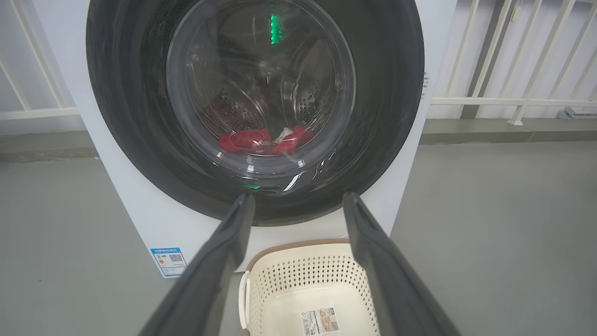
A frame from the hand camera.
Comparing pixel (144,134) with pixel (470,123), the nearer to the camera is pixel (144,134).
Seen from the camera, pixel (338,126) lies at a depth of 42.2 cm.
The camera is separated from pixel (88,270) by 61.5 cm.
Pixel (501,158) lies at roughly 111.0 cm from the camera.
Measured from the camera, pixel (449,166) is 107.3 cm away.
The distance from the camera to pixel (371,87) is 35.0 cm.
